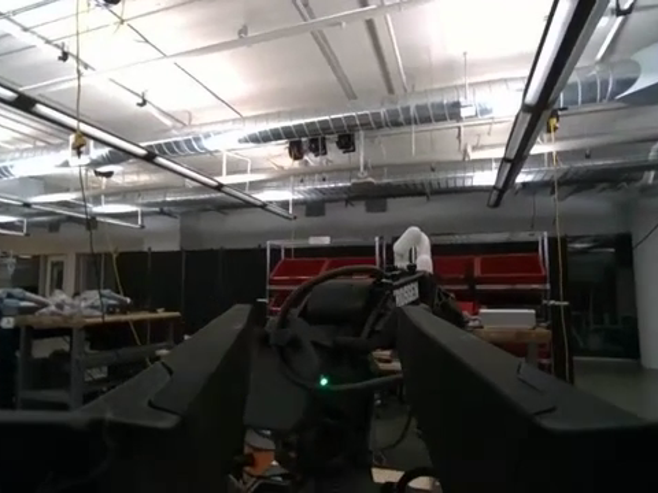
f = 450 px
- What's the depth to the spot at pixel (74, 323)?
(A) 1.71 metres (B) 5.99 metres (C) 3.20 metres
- (C) 3.20 metres
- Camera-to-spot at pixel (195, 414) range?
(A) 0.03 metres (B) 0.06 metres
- (B) 0.06 metres
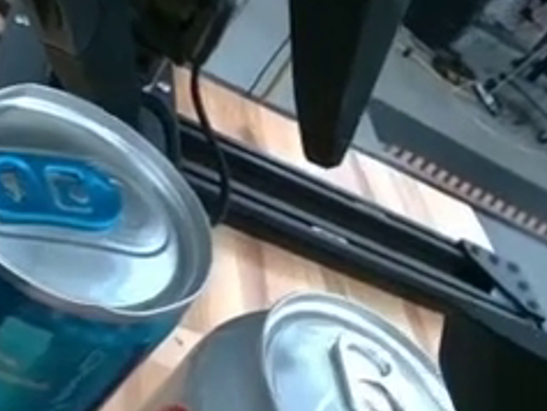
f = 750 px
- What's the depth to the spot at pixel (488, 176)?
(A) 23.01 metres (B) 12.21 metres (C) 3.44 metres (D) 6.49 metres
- (C) 3.44 metres
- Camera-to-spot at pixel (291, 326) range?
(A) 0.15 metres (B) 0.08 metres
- (A) 0.15 metres
